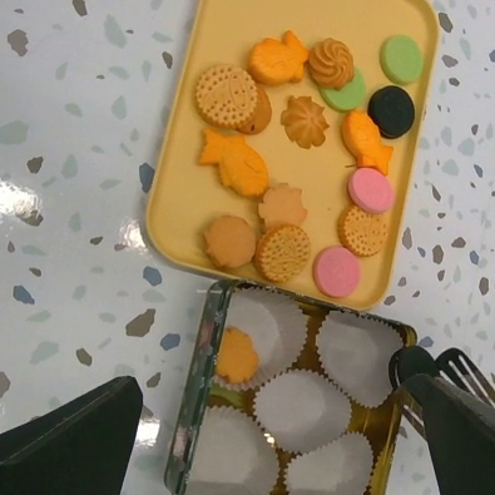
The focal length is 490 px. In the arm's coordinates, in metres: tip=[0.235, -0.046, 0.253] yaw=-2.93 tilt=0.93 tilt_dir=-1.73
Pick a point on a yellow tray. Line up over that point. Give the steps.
Yellow tray: pixel (179, 214)
Going straight down, the gripper lands at: (151, 337)
Offset right in the image: about 0.019 m
Offset up in the image: about 0.093 m
Image right, in the arm's axes = (cos(yaw), sin(yaw)) = (cos(-2.93), sin(-2.93)) = (-0.978, -0.210)
Image up, in the arm's axes = (-sin(yaw), cos(yaw)) = (0.210, -0.978)
Move = offset right * image right + offset up * image up = 0.019 * (-0.978, -0.210) + 0.093 * (0.210, -0.978) = (0.001, -0.095) m
Goal = tip + move = (0.235, -0.046) + (0.001, -0.095) = (0.236, -0.141) m
Distance to move = sqrt(0.001^2 + (-0.095)^2) = 0.095 m
Lined up before moving (within 0.02 m)? 0.095 >= 0.02, so no
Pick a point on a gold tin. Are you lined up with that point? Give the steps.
Gold tin: pixel (188, 414)
Going straight down, the gripper lands at: (151, 337)
Offset right in the image: about 0.021 m
Offset up in the image: about -0.054 m
Image right, in the arm's axes = (cos(yaw), sin(yaw)) = (cos(-2.93), sin(-2.93)) = (-0.978, -0.210)
Image up, in the arm's axes = (-sin(yaw), cos(yaw)) = (0.210, -0.978)
Move = offset right * image right + offset up * image up = 0.021 * (-0.978, -0.210) + (-0.054) * (0.210, -0.978) = (-0.032, 0.048) m
Goal = tip + move = (0.235, -0.046) + (-0.032, 0.048) = (0.203, 0.002) m
Distance to move = sqrt((-0.032)^2 + 0.048^2) = 0.058 m
Lined up (within 0.02 m)? 0.058 >= 0.02, so no
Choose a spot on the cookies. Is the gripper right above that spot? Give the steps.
Cookies: pixel (303, 120)
Going straight down, the gripper lands at: (151, 337)
Offset right in the image: about 0.118 m
Offset up in the image: about 0.177 m
Image right, in the arm's axes = (cos(yaw), sin(yaw)) = (cos(-2.93), sin(-2.93)) = (-0.978, -0.210)
Image up, in the arm's axes = (-sin(yaw), cos(yaw)) = (0.210, -0.978)
Move = offset right * image right + offset up * image up = 0.118 * (-0.978, -0.210) + 0.177 * (0.210, -0.978) = (-0.078, -0.198) m
Goal = tip + move = (0.235, -0.046) + (-0.078, -0.198) = (0.157, -0.244) m
Distance to move = sqrt((-0.078)^2 + (-0.198)^2) = 0.213 m
Lined up (within 0.02 m)? 0.213 >= 0.02, so no
